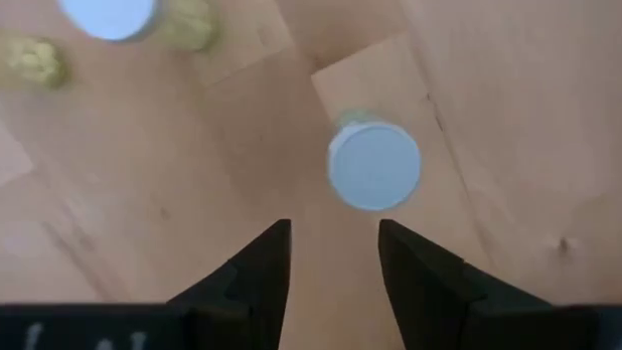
> Which sits in front relative to the camera, pixel (187, 27) or pixel (88, 122)?
(A) pixel (88, 122) (B) pixel (187, 27)
(B)
> Of pixel (457, 206) and pixel (419, 25), which is a longer way from the camera?
(A) pixel (457, 206) (B) pixel (419, 25)
(A)
> What's the distance from my viewpoint to pixel (254, 320)?
(A) 1 inch (B) 2 inches
(B)
> How far back from the lens is pixel (81, 66)?
(A) 10 inches (B) 6 inches
(B)
> From where this photo was taken, how far away is pixel (36, 33)?
(A) 12 inches (B) 6 inches
(B)
> Distance, pixel (419, 25) to pixel (36, 33)?
(A) 7 inches (B) 10 inches
(A)
> need distance pixel (457, 206) to pixel (81, 66)
(A) 13 inches (B) 7 inches
(B)
